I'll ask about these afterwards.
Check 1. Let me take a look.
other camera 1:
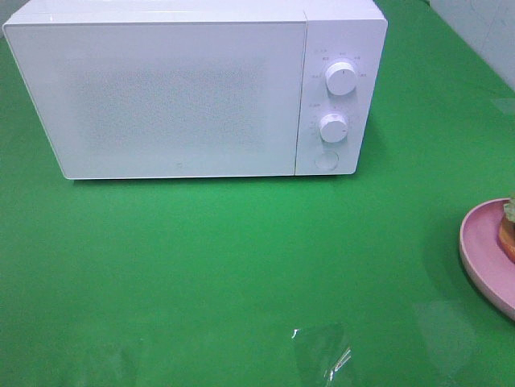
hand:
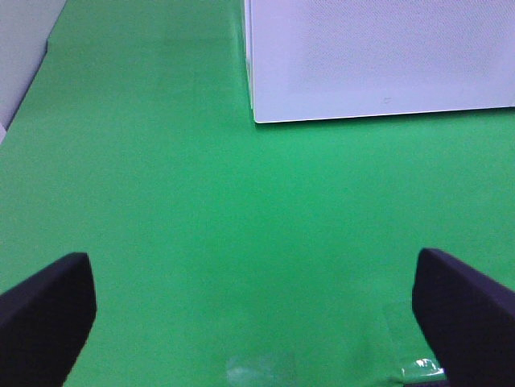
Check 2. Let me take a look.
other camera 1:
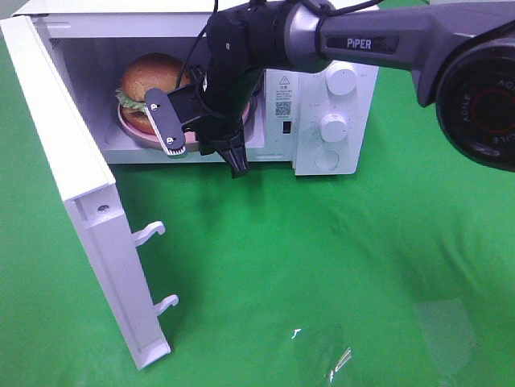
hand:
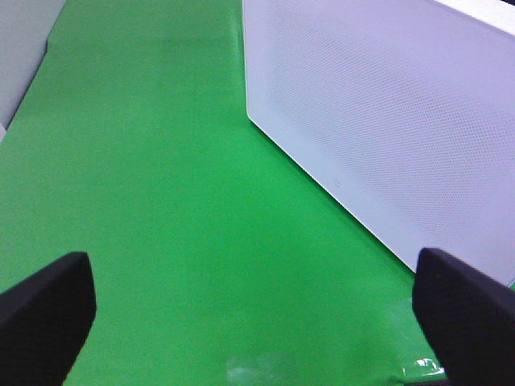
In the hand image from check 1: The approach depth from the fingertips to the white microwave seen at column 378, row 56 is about 378 millimeters.
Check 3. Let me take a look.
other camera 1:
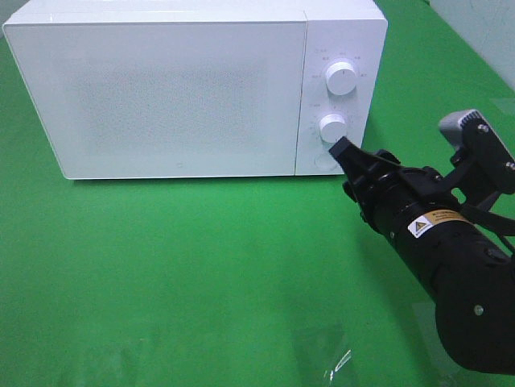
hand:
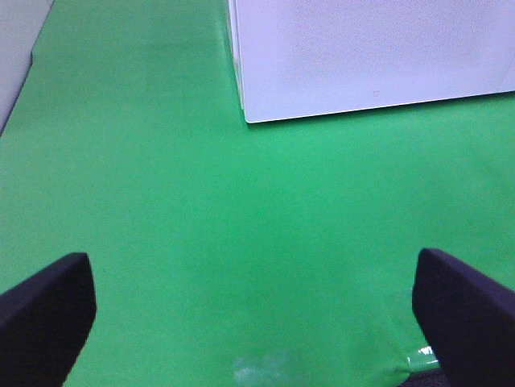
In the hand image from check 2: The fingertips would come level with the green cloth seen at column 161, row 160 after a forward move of 372 millimeters.
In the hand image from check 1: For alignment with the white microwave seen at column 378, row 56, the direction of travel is right.
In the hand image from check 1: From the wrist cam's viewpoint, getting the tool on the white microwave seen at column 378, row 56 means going up.
